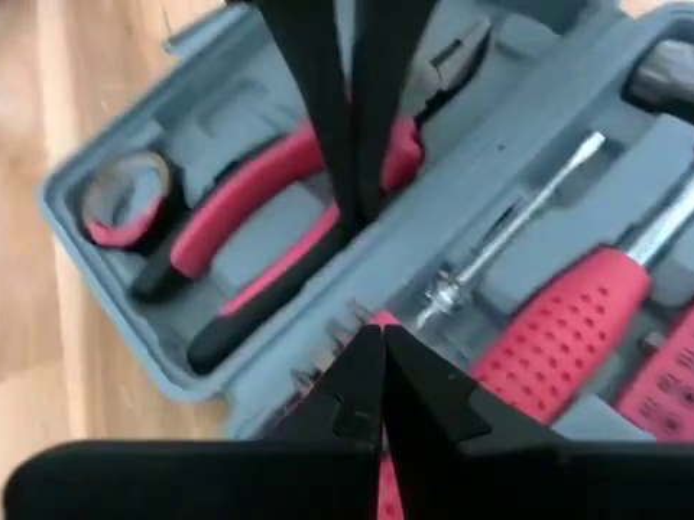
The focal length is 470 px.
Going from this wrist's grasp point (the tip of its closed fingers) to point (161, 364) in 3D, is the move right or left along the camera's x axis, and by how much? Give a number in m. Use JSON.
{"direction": "left", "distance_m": 0.065}

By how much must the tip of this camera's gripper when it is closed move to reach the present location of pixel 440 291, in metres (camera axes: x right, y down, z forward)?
(0.018, -0.010, 0.026)

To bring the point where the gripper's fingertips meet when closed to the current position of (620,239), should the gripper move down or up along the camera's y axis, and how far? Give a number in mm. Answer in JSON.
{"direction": "up", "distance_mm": 25}

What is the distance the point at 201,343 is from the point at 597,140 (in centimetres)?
13.9

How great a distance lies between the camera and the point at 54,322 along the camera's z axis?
18.6 cm

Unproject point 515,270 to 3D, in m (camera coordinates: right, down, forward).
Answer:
(0.047, 0.003, 0.133)

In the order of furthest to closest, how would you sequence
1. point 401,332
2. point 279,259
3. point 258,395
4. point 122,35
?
point 122,35
point 279,259
point 258,395
point 401,332

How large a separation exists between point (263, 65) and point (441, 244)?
4.83 inches

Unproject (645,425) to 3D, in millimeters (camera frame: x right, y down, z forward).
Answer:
(71, 39, 112)

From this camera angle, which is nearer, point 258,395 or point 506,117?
point 258,395

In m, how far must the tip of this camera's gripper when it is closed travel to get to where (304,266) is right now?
0.046

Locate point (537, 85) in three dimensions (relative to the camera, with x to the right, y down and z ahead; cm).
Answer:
(6.3, -5.8, 15.8)

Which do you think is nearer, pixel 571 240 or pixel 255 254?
pixel 571 240

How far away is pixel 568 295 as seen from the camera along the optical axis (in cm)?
12.3

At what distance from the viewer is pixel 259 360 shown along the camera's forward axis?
0.131 m

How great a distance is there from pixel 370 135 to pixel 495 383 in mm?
74

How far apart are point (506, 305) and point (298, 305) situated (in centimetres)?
5.8

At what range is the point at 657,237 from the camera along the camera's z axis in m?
0.127

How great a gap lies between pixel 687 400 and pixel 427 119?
11.7 centimetres

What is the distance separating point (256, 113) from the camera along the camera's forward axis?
191 mm

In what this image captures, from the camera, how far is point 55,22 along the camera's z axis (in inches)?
11.07

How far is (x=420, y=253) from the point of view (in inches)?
5.35

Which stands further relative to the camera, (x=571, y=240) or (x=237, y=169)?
(x=237, y=169)

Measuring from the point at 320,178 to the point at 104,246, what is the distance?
85 mm

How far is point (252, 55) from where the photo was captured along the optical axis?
0.207 metres

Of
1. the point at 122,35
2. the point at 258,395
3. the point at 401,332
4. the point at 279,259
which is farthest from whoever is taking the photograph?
the point at 122,35

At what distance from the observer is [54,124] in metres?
0.239
